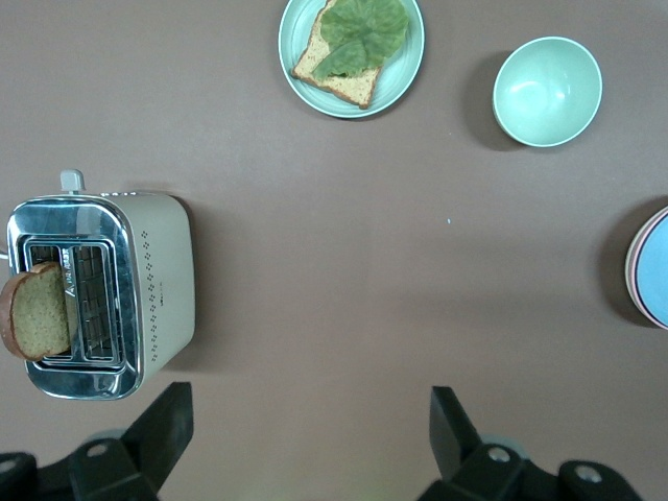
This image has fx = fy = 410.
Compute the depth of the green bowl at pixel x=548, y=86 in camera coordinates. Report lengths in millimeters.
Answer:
I'd say 546 millimeters.
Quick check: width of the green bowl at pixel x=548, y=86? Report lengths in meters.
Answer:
Looks like 0.134 meters.
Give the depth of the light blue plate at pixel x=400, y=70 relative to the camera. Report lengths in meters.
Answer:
Depth: 0.558 meters.
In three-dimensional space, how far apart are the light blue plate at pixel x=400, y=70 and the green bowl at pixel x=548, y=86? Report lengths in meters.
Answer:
Approximately 0.202 meters.
